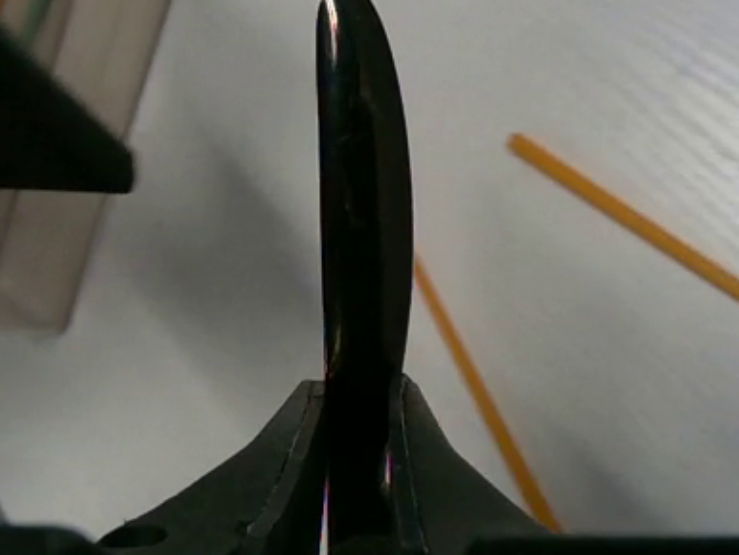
In the real scene, the surface at x=205, y=492 and the surface at x=261, y=312 are separated by twenty-six centimetres, point to point.
Looking at the surface at x=477, y=81 and the surface at x=73, y=157, what sits nearer the lens is the surface at x=73, y=157.
When the surface at x=387, y=175 and the surface at x=205, y=492 are compared by distance to the camera, the closer is the surface at x=205, y=492.
Of the surface at x=638, y=54 and the surface at x=263, y=376, the shallower in depth is the surface at x=638, y=54.
From the look of it, the surface at x=261, y=312 is thirty-four centimetres from the camera.
The Euclidean distance from the surface at x=387, y=175 to the surface at x=73, y=157 measures thirteen centimetres.
